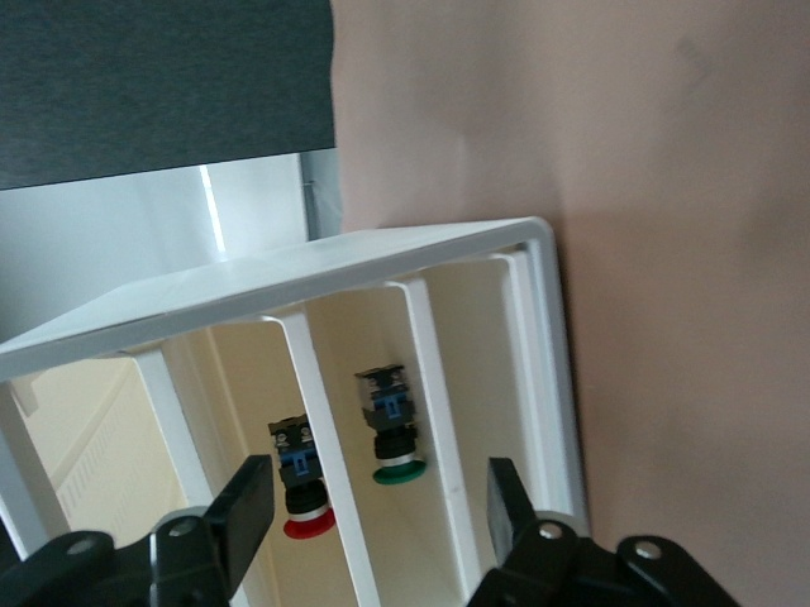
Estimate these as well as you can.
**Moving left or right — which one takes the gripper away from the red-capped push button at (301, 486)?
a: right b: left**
a

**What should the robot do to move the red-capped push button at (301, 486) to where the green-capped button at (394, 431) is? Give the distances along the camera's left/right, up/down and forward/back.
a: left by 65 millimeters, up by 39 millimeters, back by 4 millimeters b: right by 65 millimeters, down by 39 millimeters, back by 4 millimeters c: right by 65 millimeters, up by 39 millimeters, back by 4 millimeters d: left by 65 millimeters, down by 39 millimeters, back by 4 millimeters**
c

